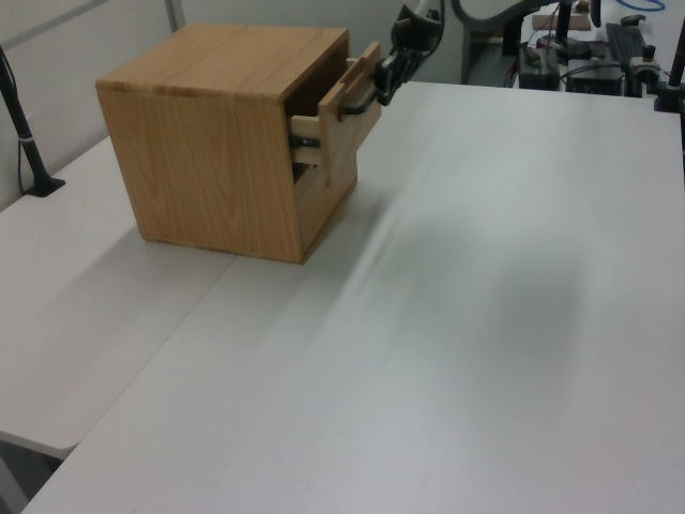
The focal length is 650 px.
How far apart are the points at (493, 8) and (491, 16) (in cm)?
1.3
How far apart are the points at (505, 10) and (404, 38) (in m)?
0.213
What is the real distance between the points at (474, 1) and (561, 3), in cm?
11.3
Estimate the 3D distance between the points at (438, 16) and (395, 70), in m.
0.121
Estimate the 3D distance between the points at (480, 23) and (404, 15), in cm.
17.9
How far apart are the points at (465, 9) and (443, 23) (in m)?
0.136
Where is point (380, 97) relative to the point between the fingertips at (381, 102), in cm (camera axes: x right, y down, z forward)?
-0.3, -0.3, -2.0
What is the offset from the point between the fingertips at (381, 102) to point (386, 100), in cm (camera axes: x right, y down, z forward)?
0.8, 0.1, -1.9
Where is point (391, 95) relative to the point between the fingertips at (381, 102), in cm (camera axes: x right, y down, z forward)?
1.7, -0.9, -1.1
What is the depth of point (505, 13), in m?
0.891
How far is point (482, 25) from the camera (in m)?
0.912
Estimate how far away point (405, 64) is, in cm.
110.0
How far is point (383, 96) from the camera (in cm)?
115.4
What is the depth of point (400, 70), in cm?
111.0
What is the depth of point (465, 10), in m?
0.904
